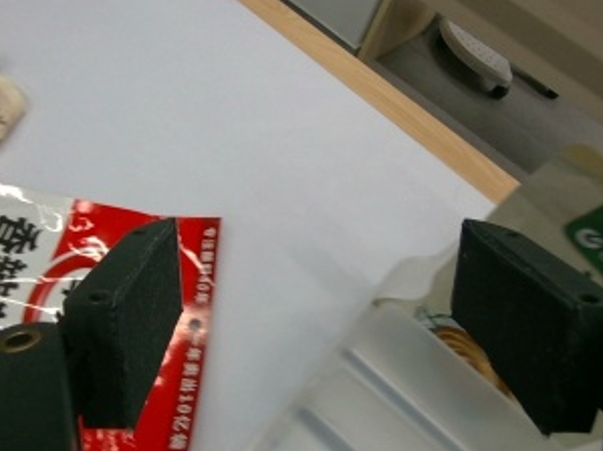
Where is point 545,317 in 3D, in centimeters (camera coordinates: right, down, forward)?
(4.1, 1.6, 7.6)

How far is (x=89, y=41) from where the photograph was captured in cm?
38.2

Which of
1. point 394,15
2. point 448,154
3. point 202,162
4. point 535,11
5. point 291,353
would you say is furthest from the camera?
point 394,15

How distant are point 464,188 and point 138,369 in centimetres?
40.3

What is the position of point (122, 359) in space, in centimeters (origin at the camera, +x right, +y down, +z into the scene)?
(-2.7, 2.0, 6.5)

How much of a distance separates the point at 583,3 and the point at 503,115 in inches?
24.16

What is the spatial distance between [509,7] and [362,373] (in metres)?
1.298

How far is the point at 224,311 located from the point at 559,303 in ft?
0.749

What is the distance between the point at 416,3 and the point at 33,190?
1668 mm

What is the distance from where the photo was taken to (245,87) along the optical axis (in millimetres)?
411

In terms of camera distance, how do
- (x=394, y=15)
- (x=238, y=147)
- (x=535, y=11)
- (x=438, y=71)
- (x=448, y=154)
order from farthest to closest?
1. (x=438, y=71)
2. (x=394, y=15)
3. (x=535, y=11)
4. (x=448, y=154)
5. (x=238, y=147)

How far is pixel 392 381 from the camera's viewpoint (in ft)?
0.944

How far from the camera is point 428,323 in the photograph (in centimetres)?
26.6

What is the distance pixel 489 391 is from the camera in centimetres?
24.5

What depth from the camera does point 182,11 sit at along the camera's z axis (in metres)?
0.453

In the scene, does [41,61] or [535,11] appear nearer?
[41,61]

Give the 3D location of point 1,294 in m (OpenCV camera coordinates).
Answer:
(-0.170, 0.039, 0.236)

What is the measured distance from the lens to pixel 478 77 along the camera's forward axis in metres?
1.842

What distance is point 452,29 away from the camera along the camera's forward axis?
1795mm

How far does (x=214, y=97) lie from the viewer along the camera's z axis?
39.1 cm

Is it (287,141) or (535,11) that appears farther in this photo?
(535,11)

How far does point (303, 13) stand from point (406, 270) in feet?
5.058

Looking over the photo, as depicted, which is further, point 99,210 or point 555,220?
point 99,210
